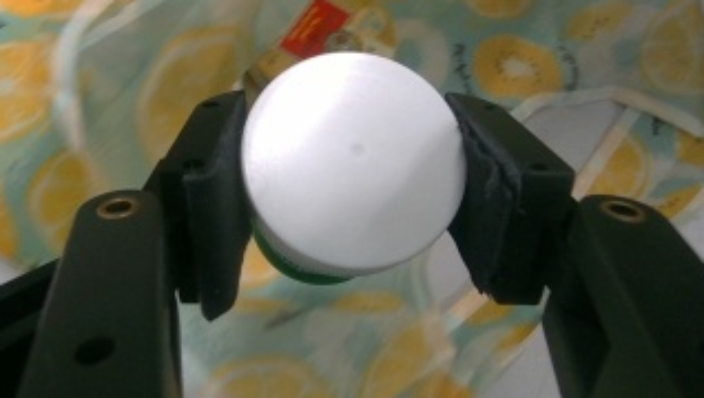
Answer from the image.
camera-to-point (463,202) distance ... 3.4 inches
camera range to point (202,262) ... 2.8 inches
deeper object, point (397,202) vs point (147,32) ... Point (147,32)
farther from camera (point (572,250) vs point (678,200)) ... Point (678,200)
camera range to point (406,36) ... 10.0 inches
